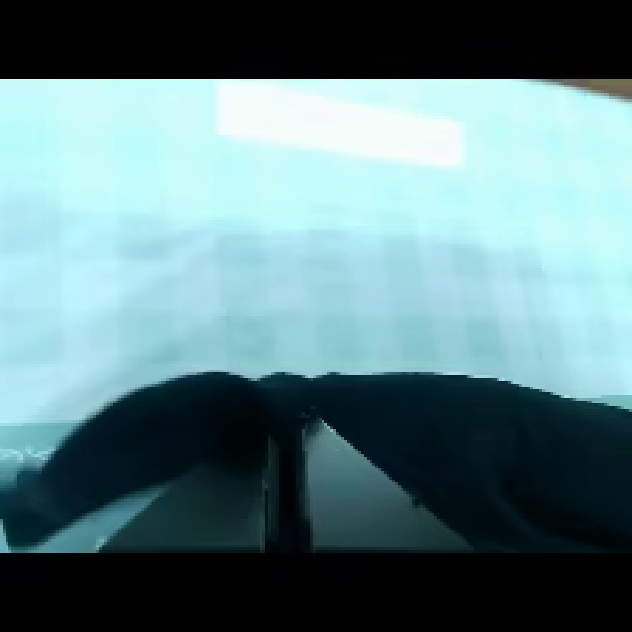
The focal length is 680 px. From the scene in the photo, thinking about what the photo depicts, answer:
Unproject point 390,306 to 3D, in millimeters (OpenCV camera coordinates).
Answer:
(83, -18, 584)

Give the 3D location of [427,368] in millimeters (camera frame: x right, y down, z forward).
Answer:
(113, 35, 577)

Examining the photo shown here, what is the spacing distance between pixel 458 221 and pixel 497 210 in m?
0.056

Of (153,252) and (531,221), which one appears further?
(531,221)

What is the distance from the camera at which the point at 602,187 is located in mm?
763

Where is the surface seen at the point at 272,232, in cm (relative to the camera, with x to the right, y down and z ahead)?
(-1.8, -7.8, 56.0)

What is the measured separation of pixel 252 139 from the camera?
23.04 inches

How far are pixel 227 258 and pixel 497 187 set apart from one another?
0.319 meters

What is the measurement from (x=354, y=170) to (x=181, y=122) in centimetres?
16.1

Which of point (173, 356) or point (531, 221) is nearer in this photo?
point (173, 356)

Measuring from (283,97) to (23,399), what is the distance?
354 mm

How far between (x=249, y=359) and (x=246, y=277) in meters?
0.068

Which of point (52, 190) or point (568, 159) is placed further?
point (568, 159)

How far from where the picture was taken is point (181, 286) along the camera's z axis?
1.660ft

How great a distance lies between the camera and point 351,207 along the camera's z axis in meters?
0.604

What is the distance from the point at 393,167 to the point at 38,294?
349 mm

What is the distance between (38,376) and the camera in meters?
0.440

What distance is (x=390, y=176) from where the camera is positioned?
2.091 feet

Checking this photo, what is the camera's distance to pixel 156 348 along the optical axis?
0.481 meters

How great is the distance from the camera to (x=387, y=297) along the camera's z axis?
58.5 cm

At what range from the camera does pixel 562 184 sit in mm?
736
